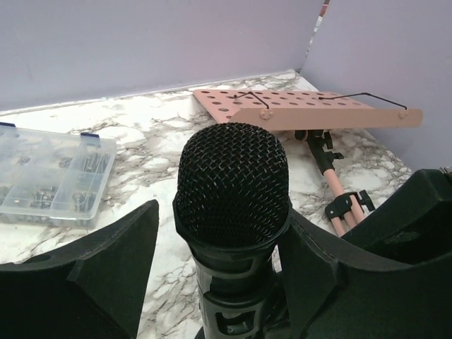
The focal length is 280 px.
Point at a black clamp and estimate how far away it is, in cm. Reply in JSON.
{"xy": [340, 206], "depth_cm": 43.5}
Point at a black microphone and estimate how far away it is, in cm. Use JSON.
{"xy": [233, 206], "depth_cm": 10.1}
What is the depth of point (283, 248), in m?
0.124
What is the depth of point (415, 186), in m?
0.133
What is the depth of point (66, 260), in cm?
7.2
